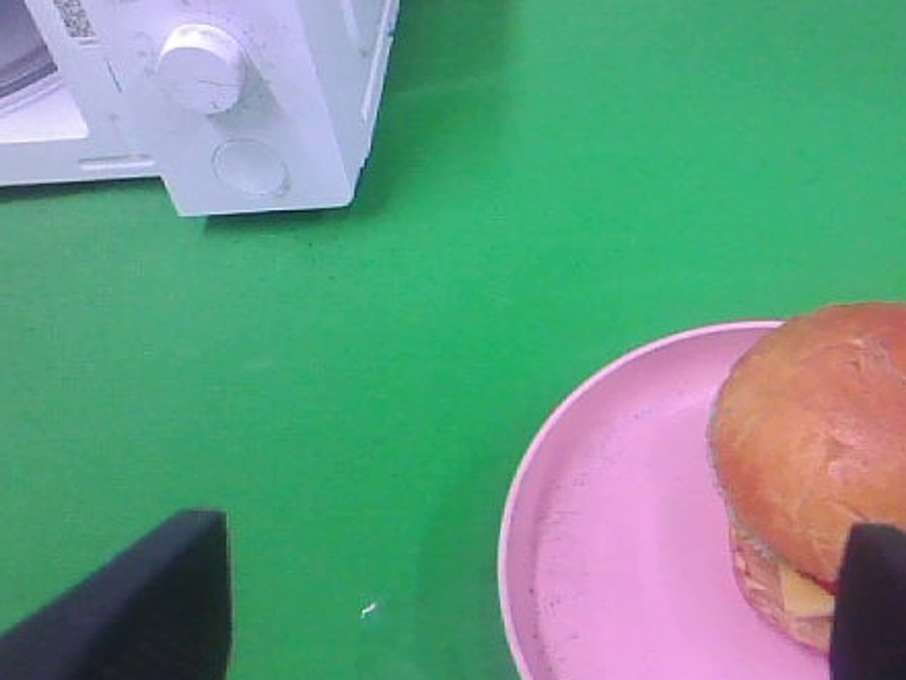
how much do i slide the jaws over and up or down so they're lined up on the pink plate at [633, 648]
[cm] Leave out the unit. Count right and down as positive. [4, 16]
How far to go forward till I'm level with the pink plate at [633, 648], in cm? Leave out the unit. 19
